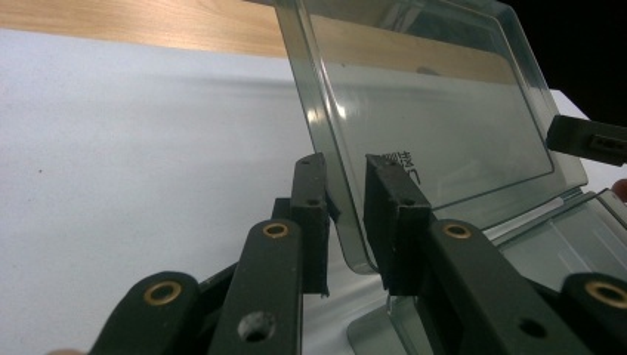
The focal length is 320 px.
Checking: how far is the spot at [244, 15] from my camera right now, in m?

0.254 m

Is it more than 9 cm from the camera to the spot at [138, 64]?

Yes

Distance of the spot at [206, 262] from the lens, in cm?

11.1 cm

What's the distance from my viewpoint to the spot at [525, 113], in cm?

22.2 cm

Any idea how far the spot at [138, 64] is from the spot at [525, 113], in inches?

9.5 in

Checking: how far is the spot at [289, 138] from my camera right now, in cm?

16.4 cm

